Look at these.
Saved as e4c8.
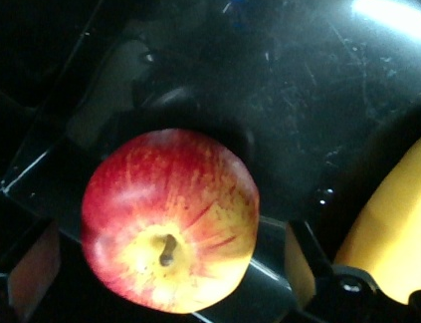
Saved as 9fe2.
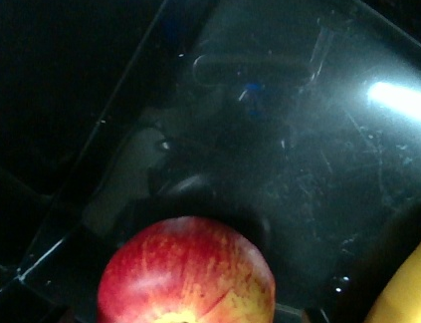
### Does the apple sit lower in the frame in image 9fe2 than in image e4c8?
yes

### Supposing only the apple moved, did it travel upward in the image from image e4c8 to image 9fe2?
no

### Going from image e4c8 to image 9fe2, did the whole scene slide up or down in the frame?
down

